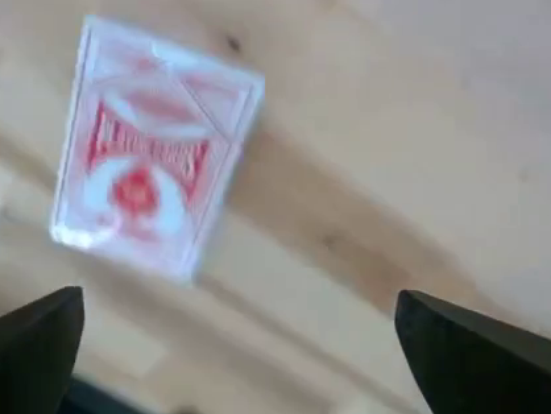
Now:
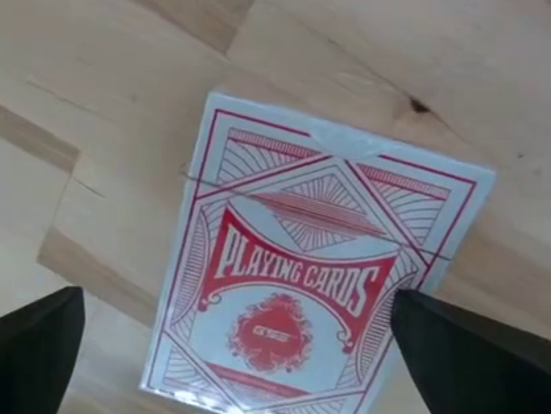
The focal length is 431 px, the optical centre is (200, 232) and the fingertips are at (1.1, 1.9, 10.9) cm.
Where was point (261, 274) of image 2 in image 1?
[126, 150]
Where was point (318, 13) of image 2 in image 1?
out of view
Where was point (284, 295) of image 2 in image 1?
[142, 165]
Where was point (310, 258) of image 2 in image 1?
[156, 138]
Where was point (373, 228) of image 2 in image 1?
[194, 118]
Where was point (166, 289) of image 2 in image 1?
[63, 161]
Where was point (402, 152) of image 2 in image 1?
[206, 64]
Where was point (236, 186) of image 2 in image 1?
[106, 85]
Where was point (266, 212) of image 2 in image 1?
[126, 105]
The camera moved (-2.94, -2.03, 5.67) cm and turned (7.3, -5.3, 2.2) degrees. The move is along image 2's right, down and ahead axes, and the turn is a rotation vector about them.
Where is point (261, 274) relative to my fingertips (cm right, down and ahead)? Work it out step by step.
Match in image 1: (126, 150)
Lens distortion: small
Corrected for the turn = (126, 150) rotated by (-7.3, 5.3, -2.2) degrees = (165, 209)
Parallax in x = 165 − 261 = -96 px
Pixels from centre = 165 − 200 = -35 px
Depth = (focal length × move right − pixels from centre × move ahead) ÷ parallax = (431 × (-2.94) − (-35) × 5.67) ÷ (-96) = (-1267.14 − (-198.45)) ÷ (-96) = -1068.69 ÷ (-96) = 11.1 cm
Right of the camera = (x − centre x) × depth ÷ focal length = (261 − 200) × 11.1 ÷ 431 = 1.6 cm
Down from the camera = (y − centre y) × depth ÷ focal length = (274 − 232) × 11.1 ÷ 431 = 1.1 cm
Offset = (right, down, depth) − fingertips = (1.6, 1.1, 11.1) − (1.1, 1.9, 10.9) = (0.5, -0.8, 0.2) cm
Between the fingers? yes
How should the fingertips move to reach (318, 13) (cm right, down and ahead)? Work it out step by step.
Match in image 1: out of view, so can't triangulate
Depth ≈ 10.4 cm
Right of the camera = (x − centre x) × depth ÷ focal length = (318 − 200) × 10.4 ÷ 431 = 2.8 cm
Down from the camera = (y − centre y) × depth ÷ focal length = (13 − 232) × 10.4 ÷ 431 = -5.3 cm
Offset = (right, down, depth) − fingertips = (2.8, -5.3, 10.4) − (1.1, 1.9, 10.9) = (1.7, -7.2, -0.5) cm
Between the fingers? no
